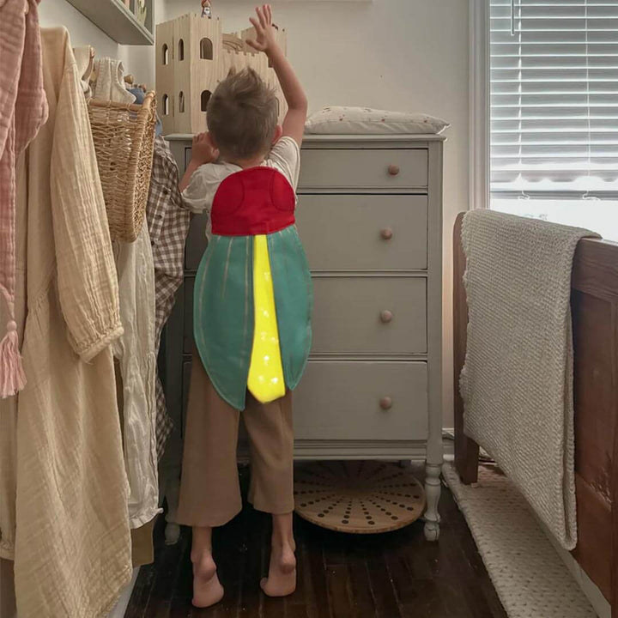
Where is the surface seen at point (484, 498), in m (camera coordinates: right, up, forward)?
(0.55, -0.59, 2.13)

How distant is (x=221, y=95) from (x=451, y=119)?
1140 millimetres

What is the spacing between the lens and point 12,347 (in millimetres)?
845

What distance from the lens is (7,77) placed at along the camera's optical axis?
30.1 inches

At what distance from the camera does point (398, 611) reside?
5.13 ft

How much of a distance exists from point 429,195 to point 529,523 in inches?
38.7

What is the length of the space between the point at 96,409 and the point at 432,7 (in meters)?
1.93

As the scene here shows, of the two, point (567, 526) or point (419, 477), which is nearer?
point (567, 526)

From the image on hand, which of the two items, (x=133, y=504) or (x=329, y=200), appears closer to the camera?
(x=133, y=504)

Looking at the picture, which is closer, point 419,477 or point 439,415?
point 439,415

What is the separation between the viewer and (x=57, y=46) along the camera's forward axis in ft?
3.15

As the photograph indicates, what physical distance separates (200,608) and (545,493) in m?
0.83

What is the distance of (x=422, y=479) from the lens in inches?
91.0

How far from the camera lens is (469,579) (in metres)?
1.70

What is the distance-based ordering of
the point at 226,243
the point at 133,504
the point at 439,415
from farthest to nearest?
the point at 439,415
the point at 226,243
the point at 133,504

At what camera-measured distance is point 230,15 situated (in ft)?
7.70

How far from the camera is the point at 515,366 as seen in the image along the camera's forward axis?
1645 millimetres

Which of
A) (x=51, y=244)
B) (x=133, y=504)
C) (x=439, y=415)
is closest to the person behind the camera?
(x=51, y=244)

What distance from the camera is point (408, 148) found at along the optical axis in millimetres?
1829

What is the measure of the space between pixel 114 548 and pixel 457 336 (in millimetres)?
1388

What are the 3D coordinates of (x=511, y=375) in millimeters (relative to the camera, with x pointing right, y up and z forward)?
(499, -164, 1678)

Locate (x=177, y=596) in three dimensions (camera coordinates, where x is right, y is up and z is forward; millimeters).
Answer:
(-319, -695, 1644)

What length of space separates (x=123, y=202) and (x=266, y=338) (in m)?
0.56
